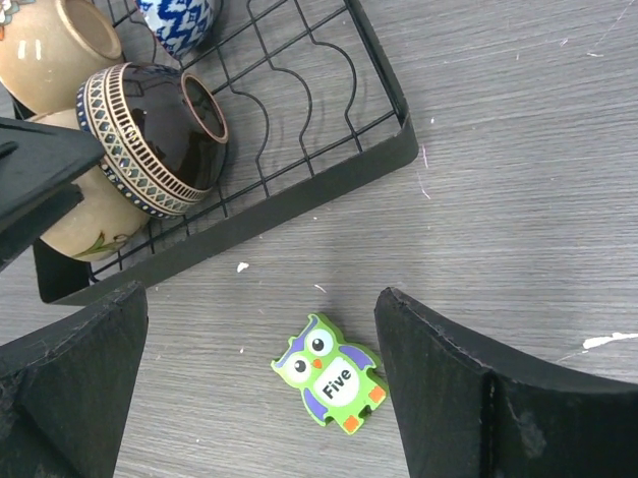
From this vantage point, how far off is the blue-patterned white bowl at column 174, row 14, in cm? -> 29.8 cm.
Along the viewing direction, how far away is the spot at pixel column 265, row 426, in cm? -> 31.0 cm.
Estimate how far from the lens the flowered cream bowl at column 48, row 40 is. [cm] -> 30.3 cm.
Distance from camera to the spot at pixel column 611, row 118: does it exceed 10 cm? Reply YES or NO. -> YES.
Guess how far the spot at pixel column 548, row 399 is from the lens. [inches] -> 2.5 in.
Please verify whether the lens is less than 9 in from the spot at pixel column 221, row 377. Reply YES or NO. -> NO.
